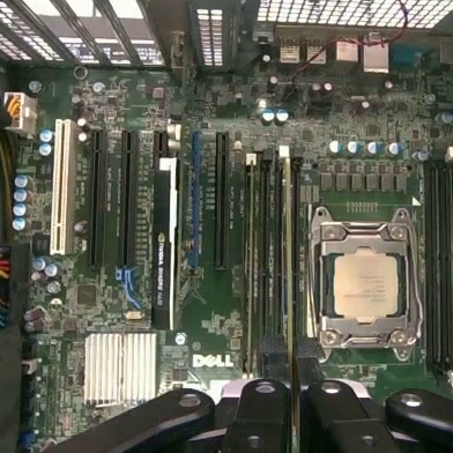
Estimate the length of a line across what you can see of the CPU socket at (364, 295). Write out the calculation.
Real size ≈ 8.3 cm
Endpoints: (363, 347), (367, 222)
Size in pixels = √((367 − 363)² + (347 − 222)²) = 125 px
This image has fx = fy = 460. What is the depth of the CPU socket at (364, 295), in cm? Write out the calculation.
Depth = focal length × real size ÷ size in pixels = 460 × 8.3 ÷ 125 = 30.5 cm
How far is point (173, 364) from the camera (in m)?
0.298
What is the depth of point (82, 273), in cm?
29.7
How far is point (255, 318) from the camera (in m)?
0.302
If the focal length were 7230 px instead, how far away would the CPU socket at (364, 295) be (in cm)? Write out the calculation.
Depth = focal length × real size ÷ size in pixels = 7230 × 8.3 ÷ 125 = 480.1 cm
